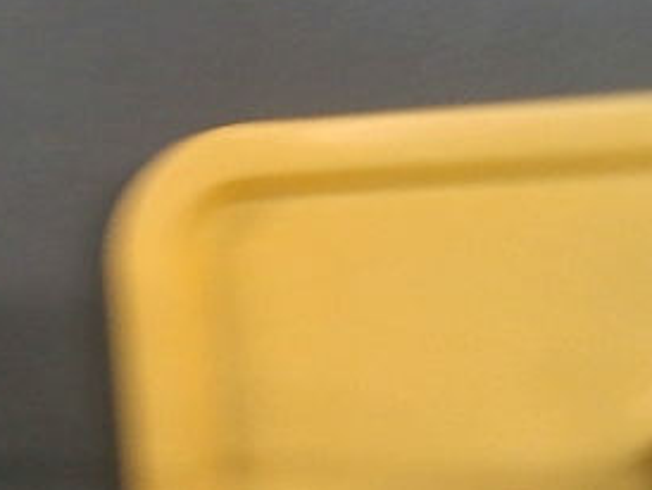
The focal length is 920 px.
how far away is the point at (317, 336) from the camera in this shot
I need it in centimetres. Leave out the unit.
29.4
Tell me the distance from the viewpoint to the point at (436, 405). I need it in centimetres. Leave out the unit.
30.3
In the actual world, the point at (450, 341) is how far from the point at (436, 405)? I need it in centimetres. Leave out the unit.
2.2
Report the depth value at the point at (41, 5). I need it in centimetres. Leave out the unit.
27.2
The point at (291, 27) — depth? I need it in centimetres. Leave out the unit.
28.1
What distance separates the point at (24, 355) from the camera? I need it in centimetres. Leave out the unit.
28.8
